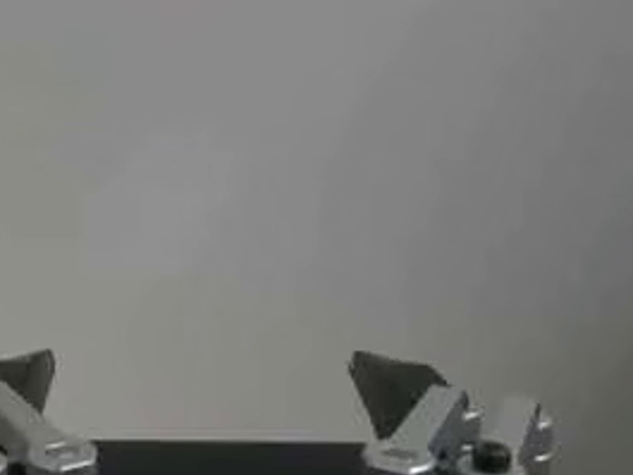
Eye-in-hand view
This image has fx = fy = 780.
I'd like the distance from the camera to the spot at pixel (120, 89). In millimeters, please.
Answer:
about 548 millimeters
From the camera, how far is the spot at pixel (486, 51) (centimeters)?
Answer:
about 60 centimeters
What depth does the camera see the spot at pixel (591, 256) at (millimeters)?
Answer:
about 656 millimeters
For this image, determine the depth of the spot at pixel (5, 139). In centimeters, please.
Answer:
about 54 centimeters
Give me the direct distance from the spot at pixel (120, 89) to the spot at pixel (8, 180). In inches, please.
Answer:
about 4 inches
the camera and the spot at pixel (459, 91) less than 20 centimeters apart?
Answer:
no
